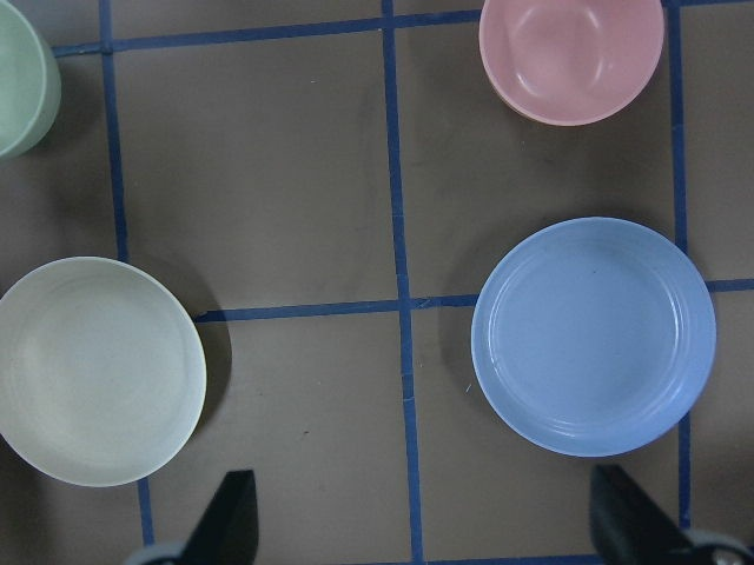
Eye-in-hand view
Tell me the width of the plate at (593, 326) in the real world. (in metres)
~0.199 meters.
Distance of the plate at (593, 326) from the lens? (in metres)
~0.473 meters.
